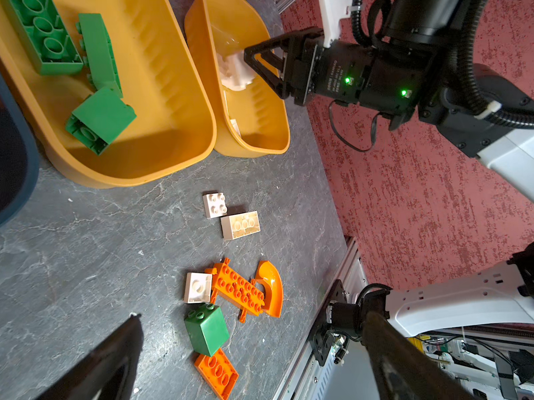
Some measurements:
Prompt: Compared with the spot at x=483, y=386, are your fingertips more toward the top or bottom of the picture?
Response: top

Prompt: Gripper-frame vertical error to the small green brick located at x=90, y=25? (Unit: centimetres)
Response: up 12.9

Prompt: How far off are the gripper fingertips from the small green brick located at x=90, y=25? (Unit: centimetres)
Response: 27.9

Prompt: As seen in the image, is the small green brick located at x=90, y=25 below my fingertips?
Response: no

